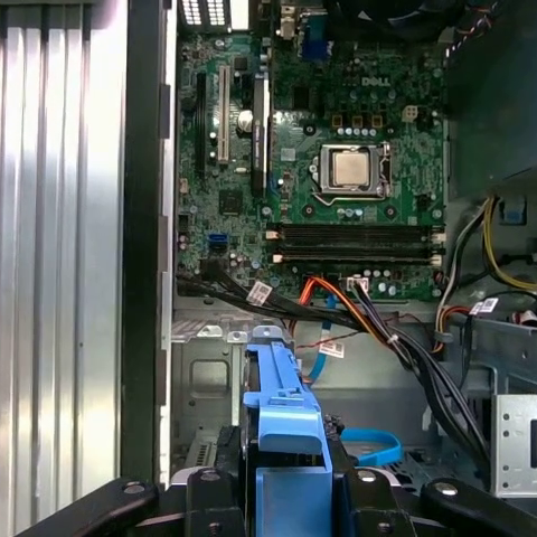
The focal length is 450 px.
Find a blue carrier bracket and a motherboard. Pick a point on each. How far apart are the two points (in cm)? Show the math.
Blue carrier bracket: pixel (292, 492), depth ≈ 12.2 cm
Motherboard: pixel (310, 168), depth ≈ 40.2 cm
Offset in the image plane ≈ 16.2 cm
Depth offset = 40.2 - 12.2 = 28.0 cm
Total distance = √(offset in the image plane² + depth offset²) = √(16.2² + 28.0²) = 32.3 cm
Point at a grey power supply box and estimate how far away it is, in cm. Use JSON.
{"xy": [528, 84], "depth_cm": 29.6}
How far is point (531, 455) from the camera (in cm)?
25.9
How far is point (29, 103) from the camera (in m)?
0.422
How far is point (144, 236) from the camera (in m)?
0.247
